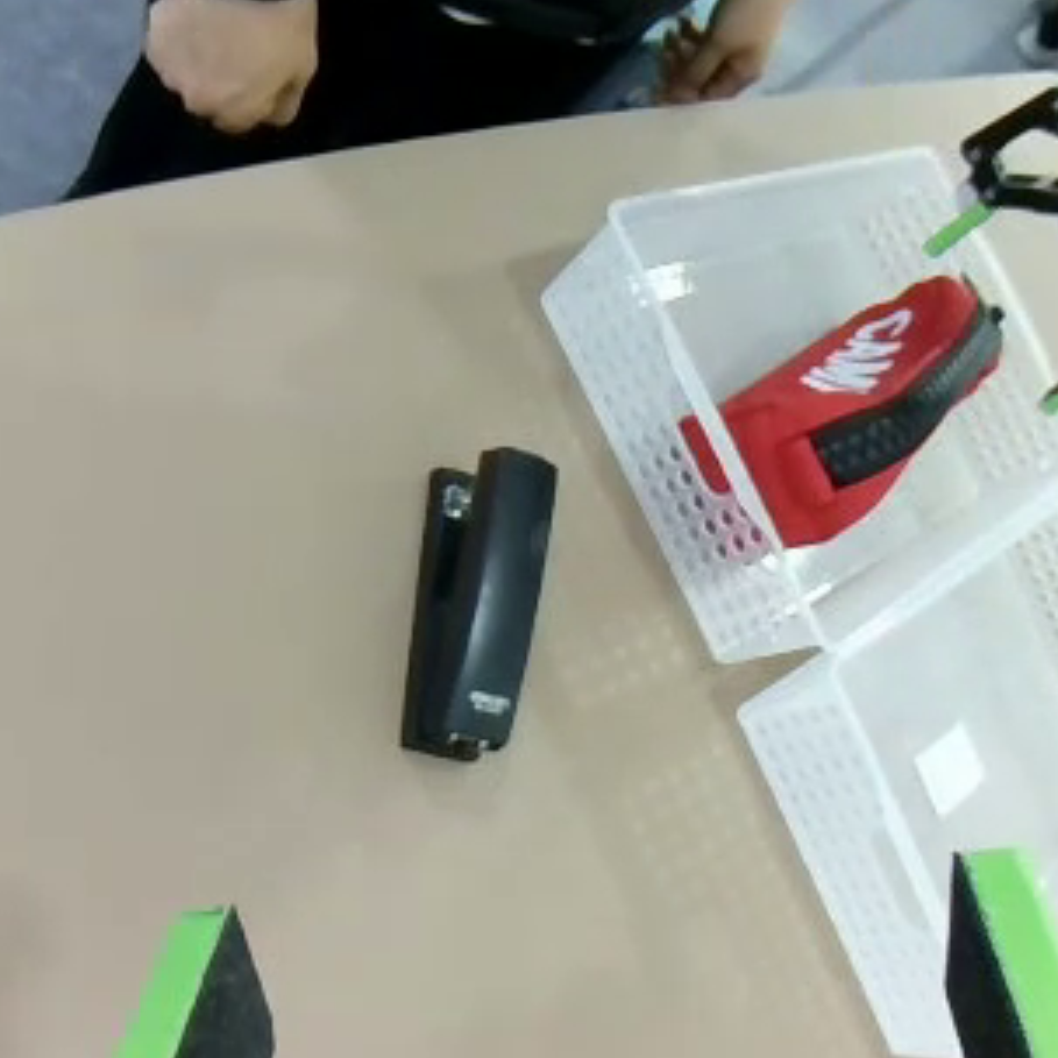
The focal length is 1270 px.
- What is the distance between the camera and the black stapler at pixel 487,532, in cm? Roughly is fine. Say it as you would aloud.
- Forty-seven centimetres
